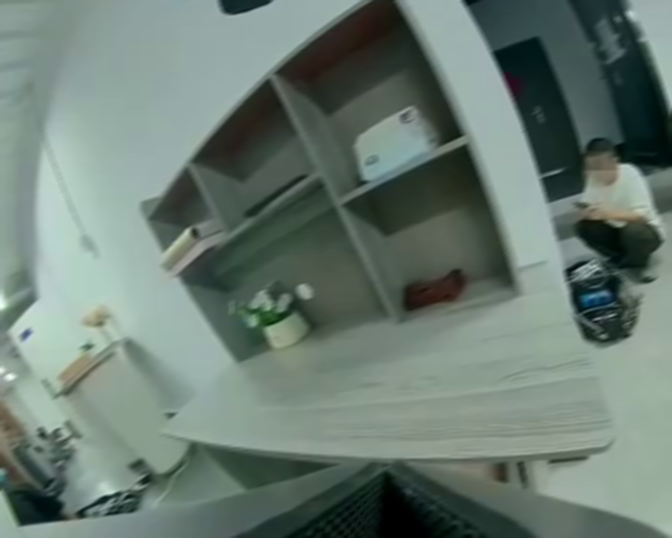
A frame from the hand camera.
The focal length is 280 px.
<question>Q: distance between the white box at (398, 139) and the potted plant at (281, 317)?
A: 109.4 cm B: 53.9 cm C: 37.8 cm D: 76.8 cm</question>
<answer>B</answer>
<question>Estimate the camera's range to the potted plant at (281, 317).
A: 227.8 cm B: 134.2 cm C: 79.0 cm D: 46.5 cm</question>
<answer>C</answer>
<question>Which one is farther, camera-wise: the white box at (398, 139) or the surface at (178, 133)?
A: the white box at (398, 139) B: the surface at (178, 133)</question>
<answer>B</answer>
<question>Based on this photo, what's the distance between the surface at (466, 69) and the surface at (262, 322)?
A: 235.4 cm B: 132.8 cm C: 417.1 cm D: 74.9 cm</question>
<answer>D</answer>
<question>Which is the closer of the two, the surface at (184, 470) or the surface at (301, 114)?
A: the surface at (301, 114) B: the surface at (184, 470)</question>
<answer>A</answer>
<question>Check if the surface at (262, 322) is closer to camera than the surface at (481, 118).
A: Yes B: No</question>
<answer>B</answer>
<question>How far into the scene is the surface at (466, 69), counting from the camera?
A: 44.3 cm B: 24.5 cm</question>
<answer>A</answer>
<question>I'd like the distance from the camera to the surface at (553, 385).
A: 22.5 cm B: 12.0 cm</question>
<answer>A</answer>
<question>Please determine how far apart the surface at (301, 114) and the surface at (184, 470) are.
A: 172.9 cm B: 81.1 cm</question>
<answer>A</answer>
